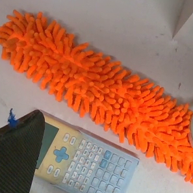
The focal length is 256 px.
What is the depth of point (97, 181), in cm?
34.5
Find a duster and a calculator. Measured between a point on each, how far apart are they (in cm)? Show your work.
Duster: at (99, 86), depth ~ 36.0 cm
Calculator: at (86, 160), depth ~ 34.9 cm
Difference in the image plane ~ 10.4 cm
Depth difference = 36.0 - 34.9 = 1.1 cm
Distance = sqrt(difference in the image plane**2 + depth difference**2) = sqrt(10.4**2 + 1.1**2) = 10.5 cm
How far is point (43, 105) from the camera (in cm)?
37.5
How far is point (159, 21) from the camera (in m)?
0.442
